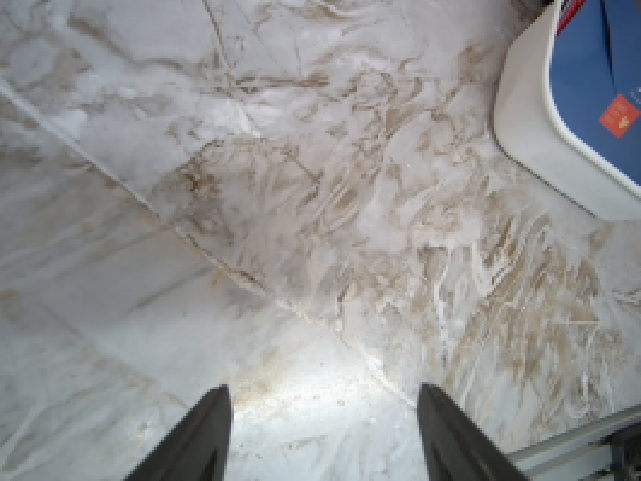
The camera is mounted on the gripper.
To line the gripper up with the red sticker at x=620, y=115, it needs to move 30 centimeters to the right.
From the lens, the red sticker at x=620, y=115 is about 28 centimeters away.
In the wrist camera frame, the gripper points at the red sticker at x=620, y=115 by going up.
